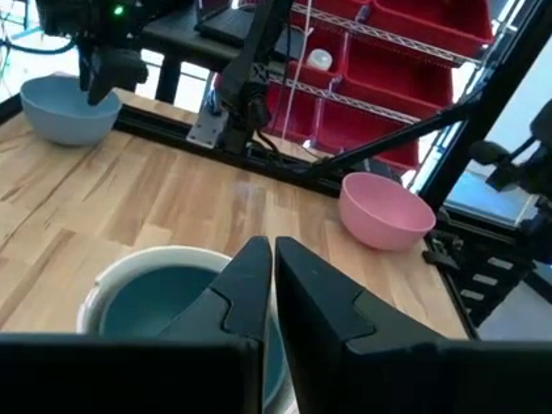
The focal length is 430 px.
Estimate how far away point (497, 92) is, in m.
0.66
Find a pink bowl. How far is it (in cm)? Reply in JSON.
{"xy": [387, 225], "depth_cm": 61.1}
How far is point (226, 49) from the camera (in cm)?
103.1
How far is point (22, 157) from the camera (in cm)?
60.7
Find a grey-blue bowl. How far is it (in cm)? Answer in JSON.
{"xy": [70, 123], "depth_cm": 62.0}
